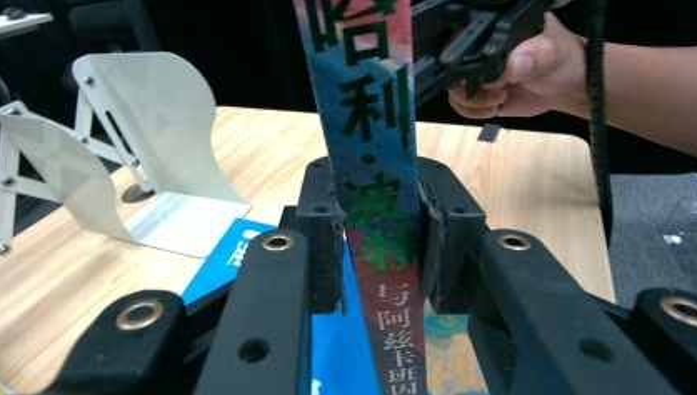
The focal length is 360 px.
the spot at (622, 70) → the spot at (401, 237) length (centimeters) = 31.0
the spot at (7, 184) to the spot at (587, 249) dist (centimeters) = 50.9
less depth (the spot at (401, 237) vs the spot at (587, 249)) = spot at (401, 237)
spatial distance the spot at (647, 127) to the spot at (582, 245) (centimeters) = 11.7
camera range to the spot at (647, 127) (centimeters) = 31.2
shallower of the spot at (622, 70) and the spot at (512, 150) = spot at (622, 70)
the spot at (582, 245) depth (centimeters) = 31.6
